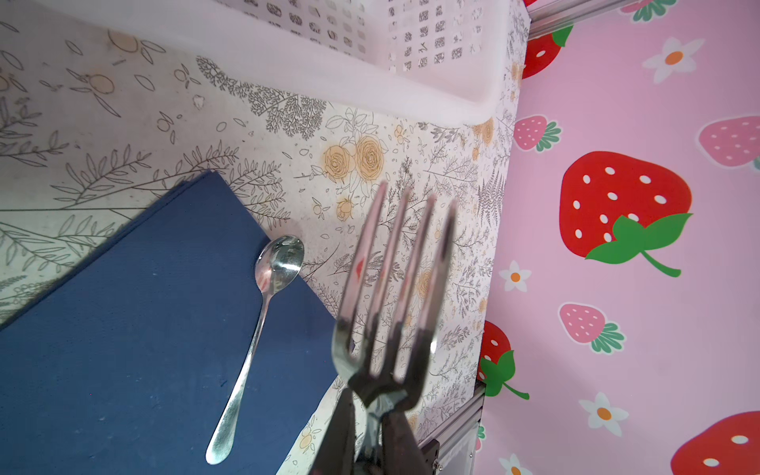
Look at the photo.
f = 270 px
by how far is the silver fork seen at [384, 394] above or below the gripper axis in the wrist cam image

up by 0.010 m

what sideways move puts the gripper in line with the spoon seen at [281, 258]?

left by 0.062 m

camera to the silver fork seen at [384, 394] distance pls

0.086 m

